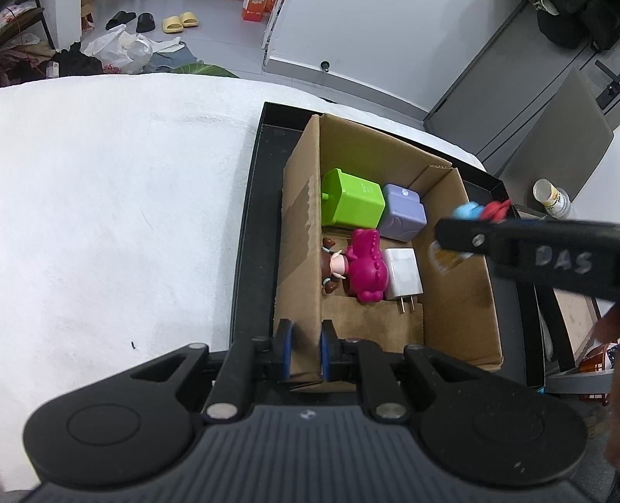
Measure the lilac block at [403, 215] to the small brown-haired doll at [333, 267], straight line. About 4 inches
What distance separates the small bottle at [550, 195] from the camera? About 21 inches
How far into the scene is the cardboard box at [461, 310], counting from the camera? About 9 inches
between the crab toy at [494, 211] and the green cube at [353, 201] which is further from camera The green cube
Give the depth of the lilac block at [403, 215] relative to the camera. About 11 inches
What depth would a depth sensor at the camera report for the magenta dinosaur toy at [366, 267]? About 10 inches
The white plug charger at [403, 273] is how far from the camera? About 11 inches
the depth at the spot at pixel [316, 272]? About 6 inches
